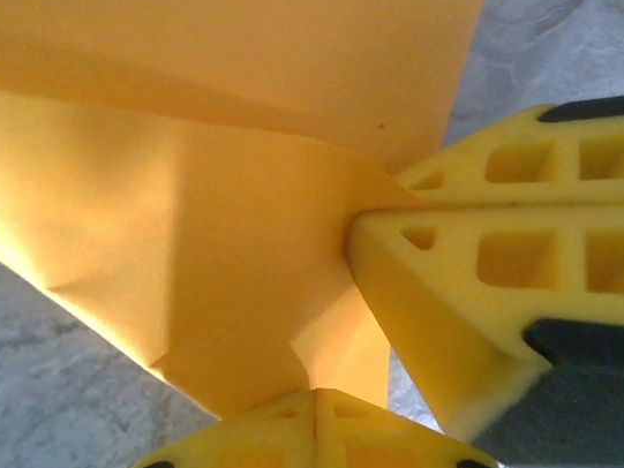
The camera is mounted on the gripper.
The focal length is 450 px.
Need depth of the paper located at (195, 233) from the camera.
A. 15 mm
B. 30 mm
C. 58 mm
C. 58 mm
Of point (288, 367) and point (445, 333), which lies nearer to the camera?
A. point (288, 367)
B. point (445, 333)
B. point (445, 333)
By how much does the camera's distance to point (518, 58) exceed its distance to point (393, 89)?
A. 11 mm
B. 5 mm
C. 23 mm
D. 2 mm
C. 23 mm
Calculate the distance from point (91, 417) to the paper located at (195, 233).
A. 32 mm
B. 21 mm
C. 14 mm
A. 32 mm
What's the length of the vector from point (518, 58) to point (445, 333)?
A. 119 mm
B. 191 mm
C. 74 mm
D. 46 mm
C. 74 mm
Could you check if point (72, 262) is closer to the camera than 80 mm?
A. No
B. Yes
B. Yes
